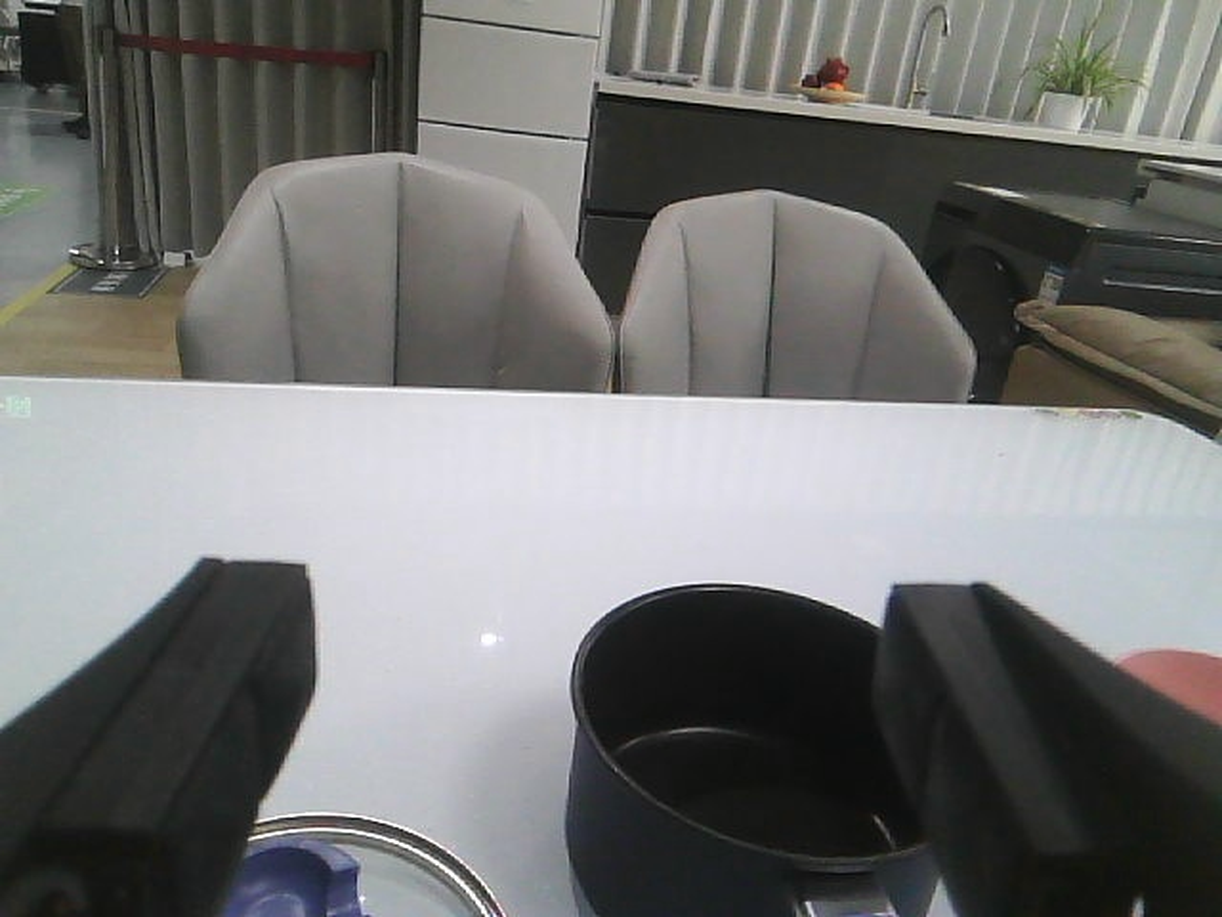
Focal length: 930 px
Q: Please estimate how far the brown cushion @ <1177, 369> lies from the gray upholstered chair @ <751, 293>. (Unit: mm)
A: 840 millimetres.
